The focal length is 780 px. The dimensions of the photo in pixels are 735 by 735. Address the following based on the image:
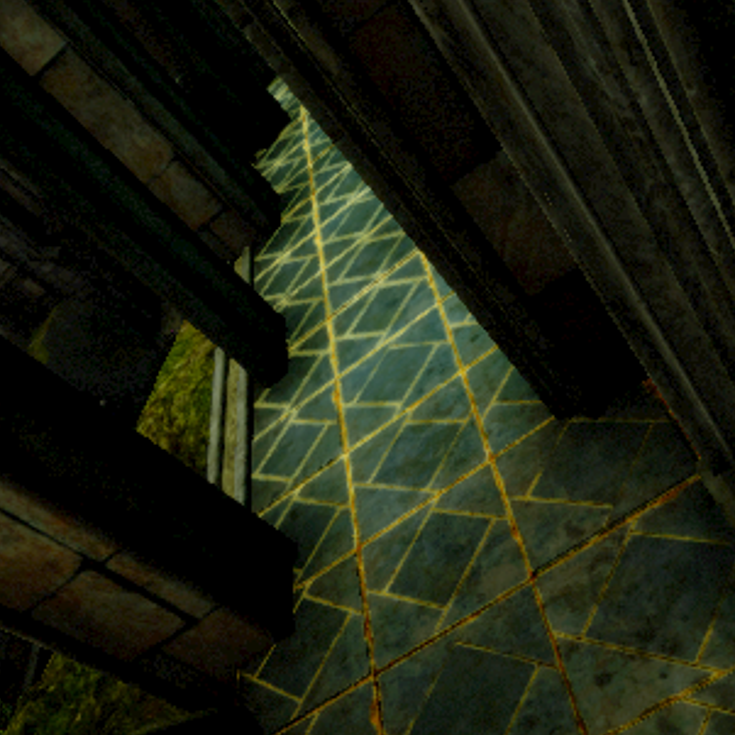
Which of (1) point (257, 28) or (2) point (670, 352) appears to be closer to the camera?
(2) point (670, 352)

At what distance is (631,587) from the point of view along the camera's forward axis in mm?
3278

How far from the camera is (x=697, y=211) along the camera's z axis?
1.87 meters

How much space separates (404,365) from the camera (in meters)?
5.87

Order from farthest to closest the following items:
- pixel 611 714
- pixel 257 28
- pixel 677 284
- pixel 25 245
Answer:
pixel 25 245 → pixel 257 28 → pixel 611 714 → pixel 677 284

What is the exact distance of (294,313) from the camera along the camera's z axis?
7785 millimetres

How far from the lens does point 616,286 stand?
2475 mm

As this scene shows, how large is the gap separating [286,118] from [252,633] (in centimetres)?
914

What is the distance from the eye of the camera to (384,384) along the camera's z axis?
588 cm

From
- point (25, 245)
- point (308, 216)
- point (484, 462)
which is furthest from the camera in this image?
point (25, 245)

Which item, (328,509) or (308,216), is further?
(308,216)

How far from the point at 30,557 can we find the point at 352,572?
168cm

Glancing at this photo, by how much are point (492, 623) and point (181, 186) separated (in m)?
7.03

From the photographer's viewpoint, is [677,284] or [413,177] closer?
[677,284]

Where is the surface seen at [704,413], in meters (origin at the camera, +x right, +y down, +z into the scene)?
(1.25, 0.17, 2.75)

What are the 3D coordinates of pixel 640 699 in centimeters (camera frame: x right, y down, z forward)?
(111, 135, 288)

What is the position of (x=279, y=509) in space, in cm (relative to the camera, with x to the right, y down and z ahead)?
(-61, 104, 570)

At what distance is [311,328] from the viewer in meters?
7.32

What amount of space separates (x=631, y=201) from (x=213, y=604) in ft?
10.8

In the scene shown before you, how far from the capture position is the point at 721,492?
2.90 m

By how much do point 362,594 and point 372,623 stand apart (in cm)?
25

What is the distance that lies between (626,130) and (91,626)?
3826 millimetres

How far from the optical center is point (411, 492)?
4818 millimetres
